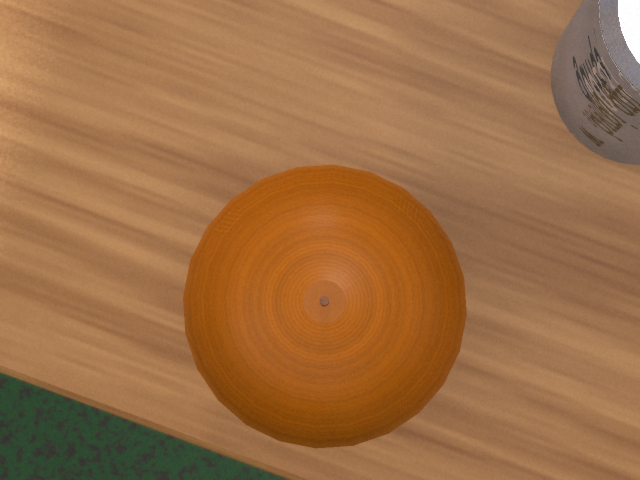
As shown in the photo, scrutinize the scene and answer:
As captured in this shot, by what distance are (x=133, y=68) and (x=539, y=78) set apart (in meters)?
0.123

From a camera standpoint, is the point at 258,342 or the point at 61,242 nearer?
the point at 258,342

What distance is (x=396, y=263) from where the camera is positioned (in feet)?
2.016

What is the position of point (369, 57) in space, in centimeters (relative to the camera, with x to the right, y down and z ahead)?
(1.5, -5.5, 68.8)

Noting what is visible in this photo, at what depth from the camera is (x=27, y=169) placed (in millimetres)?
686

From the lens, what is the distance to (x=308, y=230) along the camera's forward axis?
614 mm

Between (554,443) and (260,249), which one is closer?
(260,249)

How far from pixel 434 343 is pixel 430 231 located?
0.104 feet

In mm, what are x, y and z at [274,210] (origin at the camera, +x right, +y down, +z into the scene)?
(-12, -8, 620)

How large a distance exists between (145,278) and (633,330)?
14.8 cm

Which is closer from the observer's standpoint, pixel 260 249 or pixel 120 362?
pixel 260 249

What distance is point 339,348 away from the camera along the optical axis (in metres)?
0.609

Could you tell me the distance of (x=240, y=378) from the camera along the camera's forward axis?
2.032 feet

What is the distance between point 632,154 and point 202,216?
0.428 ft

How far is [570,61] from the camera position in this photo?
626 mm

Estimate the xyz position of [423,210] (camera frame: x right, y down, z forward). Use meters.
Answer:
(0.029, -0.008, 0.636)

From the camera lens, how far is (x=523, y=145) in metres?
0.686

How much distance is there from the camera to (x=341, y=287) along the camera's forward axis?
1.998ft

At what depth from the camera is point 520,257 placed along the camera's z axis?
2.242 feet

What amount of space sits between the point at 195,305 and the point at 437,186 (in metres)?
0.096

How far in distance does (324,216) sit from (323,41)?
0.090 m
